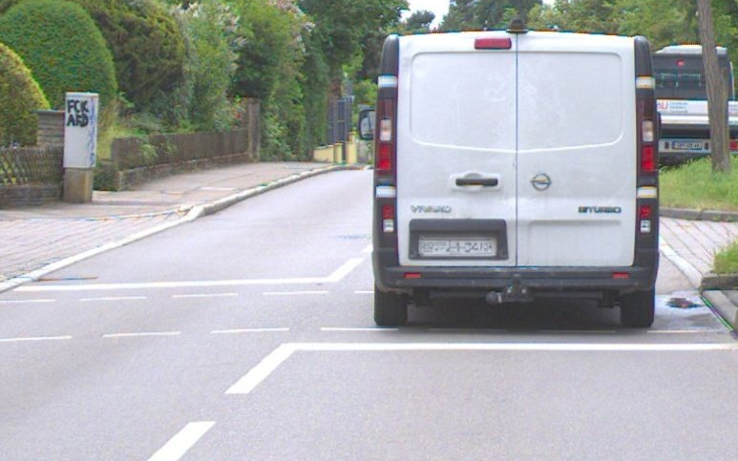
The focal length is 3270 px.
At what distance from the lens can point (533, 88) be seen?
66.4 ft

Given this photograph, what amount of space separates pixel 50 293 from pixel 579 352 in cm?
814

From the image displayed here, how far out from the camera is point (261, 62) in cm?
6632

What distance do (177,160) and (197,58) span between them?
19.6 ft

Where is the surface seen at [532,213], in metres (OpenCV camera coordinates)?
(1.01, -0.11, 20.20)

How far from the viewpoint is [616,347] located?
19.9m

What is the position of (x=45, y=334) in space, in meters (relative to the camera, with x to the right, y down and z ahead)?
(-2.16, 0.69, 21.99)

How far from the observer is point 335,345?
20149mm

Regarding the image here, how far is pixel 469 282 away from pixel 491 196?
0.55 meters

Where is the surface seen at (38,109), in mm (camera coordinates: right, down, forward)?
(-4772, -1752, 47645)

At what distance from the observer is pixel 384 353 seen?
1934 cm

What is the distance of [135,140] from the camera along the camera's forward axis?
49654mm

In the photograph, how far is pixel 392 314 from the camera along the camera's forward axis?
907 inches

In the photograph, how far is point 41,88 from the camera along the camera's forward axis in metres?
47.6

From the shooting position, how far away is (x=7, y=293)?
25922mm
